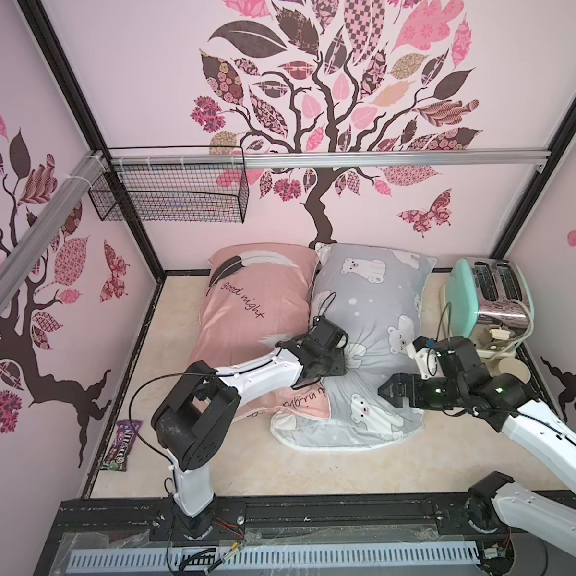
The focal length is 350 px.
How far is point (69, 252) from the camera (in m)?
0.820
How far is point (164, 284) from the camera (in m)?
1.216
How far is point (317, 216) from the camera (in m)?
1.130
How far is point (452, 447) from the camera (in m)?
0.857
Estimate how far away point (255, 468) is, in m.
0.828
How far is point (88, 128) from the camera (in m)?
0.849
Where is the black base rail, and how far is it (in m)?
(241, 520), 0.743 m
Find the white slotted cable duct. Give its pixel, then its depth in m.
(237, 555), 0.713 m
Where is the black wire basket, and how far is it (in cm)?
(201, 194), 81.9 cm
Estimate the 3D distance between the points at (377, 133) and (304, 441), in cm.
81.7
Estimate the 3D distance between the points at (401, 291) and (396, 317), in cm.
12.1
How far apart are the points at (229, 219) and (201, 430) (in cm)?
58.0
